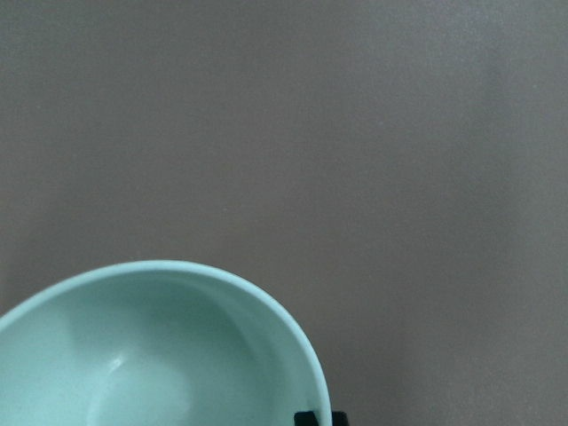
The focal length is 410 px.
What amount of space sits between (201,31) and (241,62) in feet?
0.078

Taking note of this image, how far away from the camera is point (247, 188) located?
180mm

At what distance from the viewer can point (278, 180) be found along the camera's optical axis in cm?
17.9

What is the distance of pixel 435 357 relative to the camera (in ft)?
0.559

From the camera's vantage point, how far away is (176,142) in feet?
0.605

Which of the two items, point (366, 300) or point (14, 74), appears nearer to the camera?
point (366, 300)

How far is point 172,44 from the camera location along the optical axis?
186 millimetres

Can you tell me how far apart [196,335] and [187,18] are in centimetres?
14.1

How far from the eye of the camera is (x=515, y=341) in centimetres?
16.7

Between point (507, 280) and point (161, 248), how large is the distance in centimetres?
14.8

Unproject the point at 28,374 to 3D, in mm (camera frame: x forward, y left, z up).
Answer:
(155, 98, -62)

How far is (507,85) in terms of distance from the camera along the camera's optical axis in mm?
170

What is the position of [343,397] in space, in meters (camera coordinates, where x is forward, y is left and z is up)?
(0.174, -0.025, -0.078)

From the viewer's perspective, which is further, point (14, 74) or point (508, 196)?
point (14, 74)

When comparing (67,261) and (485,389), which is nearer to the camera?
(485,389)

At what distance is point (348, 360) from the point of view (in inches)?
6.84

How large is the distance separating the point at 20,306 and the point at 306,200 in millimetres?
118

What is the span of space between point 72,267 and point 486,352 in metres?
0.184

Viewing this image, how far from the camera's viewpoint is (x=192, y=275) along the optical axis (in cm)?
16.6

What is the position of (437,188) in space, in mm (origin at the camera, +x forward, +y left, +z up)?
(172, -64, 10)

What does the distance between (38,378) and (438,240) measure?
0.552ft
